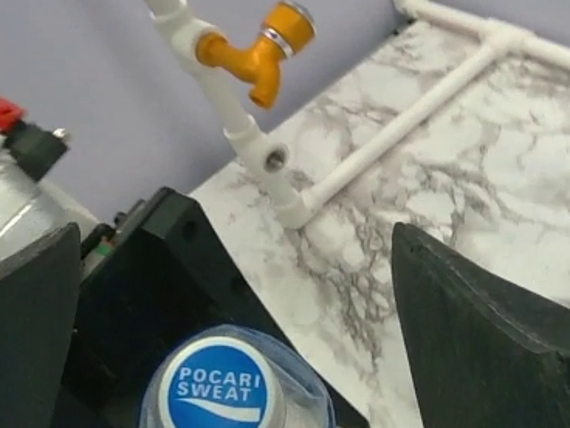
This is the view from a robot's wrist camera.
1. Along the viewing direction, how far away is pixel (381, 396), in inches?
22.9in
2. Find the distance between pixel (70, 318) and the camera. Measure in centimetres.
14.1cm
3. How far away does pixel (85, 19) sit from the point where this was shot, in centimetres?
66.7cm
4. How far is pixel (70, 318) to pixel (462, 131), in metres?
0.663m
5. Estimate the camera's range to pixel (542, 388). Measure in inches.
2.8in
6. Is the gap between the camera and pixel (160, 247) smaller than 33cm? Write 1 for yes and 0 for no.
1
